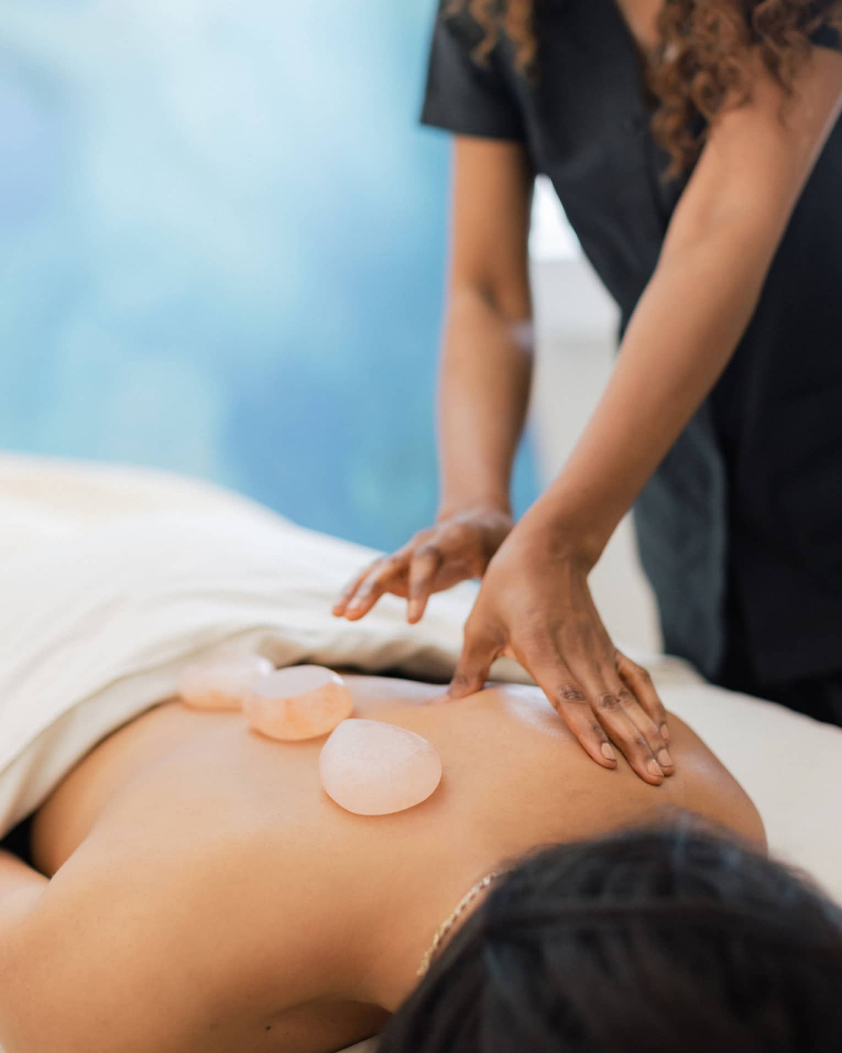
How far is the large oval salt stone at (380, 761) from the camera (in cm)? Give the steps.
Edges: (319, 767), (442, 767)
Real size ≈ 9.3 cm
Size in the image = 442 - 319 = 123 px
Focal length ≈ 910 px
Distance = focal length · real size / size in the image = 910 · 9.3 / 123 = 68.8 cm
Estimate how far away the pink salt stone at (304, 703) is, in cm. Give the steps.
Edges: (243, 703), (353, 703)
Real size ≈ 9.8 cm
Size in the image = 353 - 243 = 110 px
Distance = focal length · real size / size in the image = 910 · 9.8 / 110 = 81.1 cm
